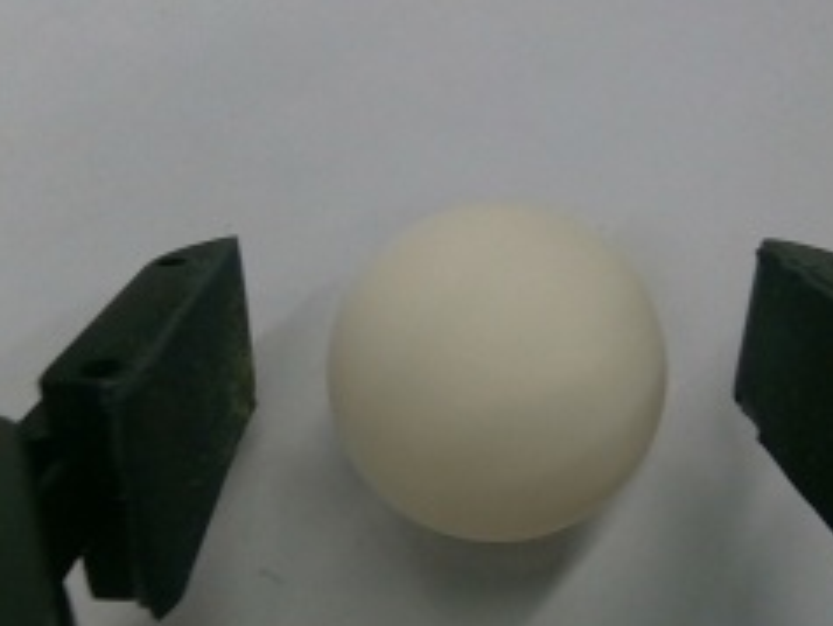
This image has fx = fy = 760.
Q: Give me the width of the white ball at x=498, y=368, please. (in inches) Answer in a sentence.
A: In reality, the white ball at x=498, y=368 is 1.5 inches wide.
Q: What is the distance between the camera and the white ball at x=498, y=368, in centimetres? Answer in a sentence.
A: The z-distance from the camera to the white ball at x=498, y=368 is 7.6 centimetres.
